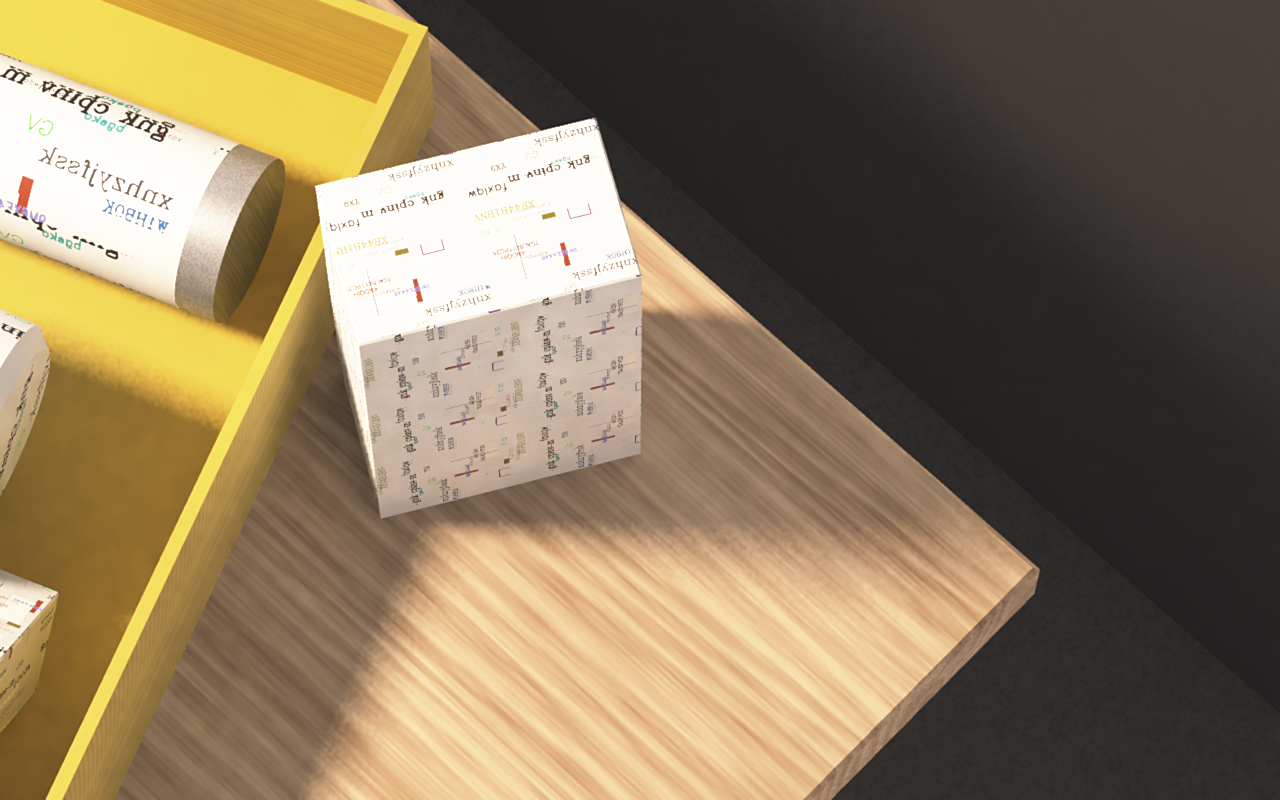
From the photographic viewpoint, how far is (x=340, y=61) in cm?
181.4

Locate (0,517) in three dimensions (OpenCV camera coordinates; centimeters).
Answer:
(-23.0, 4.2, 177.6)

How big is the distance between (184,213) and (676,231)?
2.819 feet

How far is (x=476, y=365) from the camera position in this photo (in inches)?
65.73

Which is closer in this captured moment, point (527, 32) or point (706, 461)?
point (706, 461)

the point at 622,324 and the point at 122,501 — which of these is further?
the point at 122,501

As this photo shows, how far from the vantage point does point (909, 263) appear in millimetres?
2426

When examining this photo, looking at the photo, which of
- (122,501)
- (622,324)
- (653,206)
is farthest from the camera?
(653,206)

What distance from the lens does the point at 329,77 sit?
1.832m

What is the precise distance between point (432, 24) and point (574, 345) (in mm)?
981

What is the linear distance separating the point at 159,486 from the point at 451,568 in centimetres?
11.0

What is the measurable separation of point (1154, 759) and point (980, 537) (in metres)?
0.733

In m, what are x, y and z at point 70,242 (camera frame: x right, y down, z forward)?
(-0.204, -0.056, 1.768)

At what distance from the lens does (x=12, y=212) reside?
1769mm

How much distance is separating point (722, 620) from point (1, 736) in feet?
0.849

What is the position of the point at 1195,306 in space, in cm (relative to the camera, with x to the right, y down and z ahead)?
(24.7, -4.2, 219.6)

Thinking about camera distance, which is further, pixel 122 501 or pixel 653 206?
pixel 653 206

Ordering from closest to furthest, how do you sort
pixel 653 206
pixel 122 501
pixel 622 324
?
pixel 622 324 < pixel 122 501 < pixel 653 206

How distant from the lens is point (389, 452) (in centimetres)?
172.1

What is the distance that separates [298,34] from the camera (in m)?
1.807

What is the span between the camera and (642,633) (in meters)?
1.763

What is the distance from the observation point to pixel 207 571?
1.749 metres
